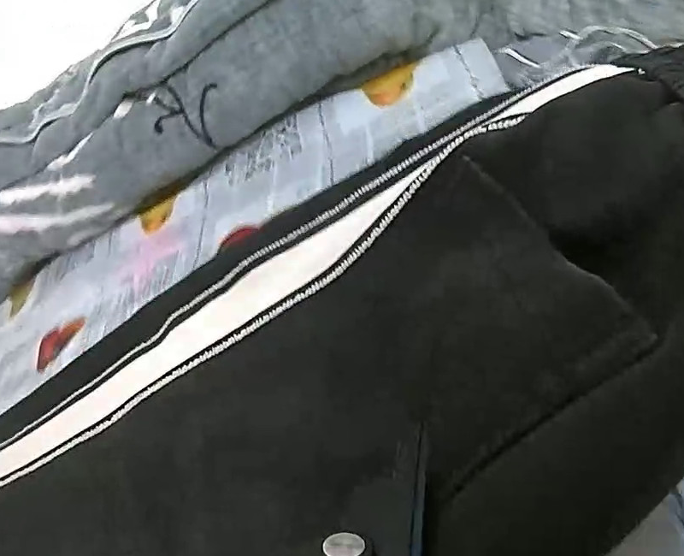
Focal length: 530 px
Q1. distance from camera to the spot at [515, 368]? Answer in a sentence.
A1. As far as I can tell, the spot at [515, 368] is 13.8 cm from the camera.

Q2. Which one's nearer, the spot at [437, 9] or the spot at [639, 277]? Answer in a sentence.
A2. Comparing the spot at [437, 9] and the spot at [639, 277], the smaller distance from the camera belongs to the spot at [639, 277].

Q3. Work out how far the spot at [262, 89] is from the camera's viewpoint. Answer in a sentence.
A3. The distance between the camera and the spot at [262, 89] comes out to 40.5 cm.

Q4. Tell me the distance from the viewpoint to the spot at [574, 333]. Answer in a sentence.
A4. The spot at [574, 333] is at a depth of 13.2 cm.

Q5. Work out whether the spot at [139, 129] or the spot at [416, 7] is the more distant one. Answer in a sentence.
A5. Depth comparison of the spot at [139, 129] and the spot at [416, 7]: the farther is the spot at [139, 129].

Q6. Distance from the spot at [574, 333] to the spot at [515, 368]? Answer in a sentence.
A6. Going straight from the spot at [515, 368] to the spot at [574, 333] covers 1.9 cm.

